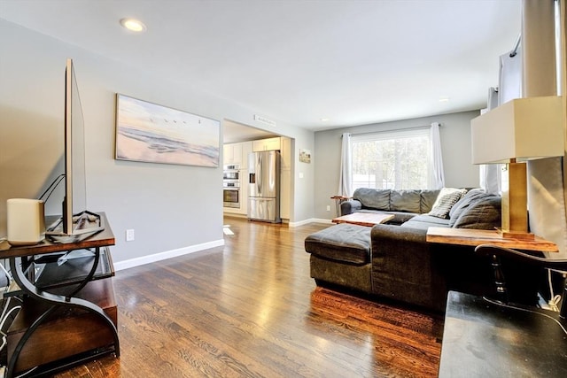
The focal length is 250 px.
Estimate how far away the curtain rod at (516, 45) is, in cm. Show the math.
Endpoints: (521, 35), (509, 57)
True size ~ 20.9 cm
Size in pixels = sqrt((521 - 509)**2 + (57 - 35)**2) = 25 px
Depth = focal length * true size / size in pixels = 250 * 20.9 / 25 = 209.0 cm
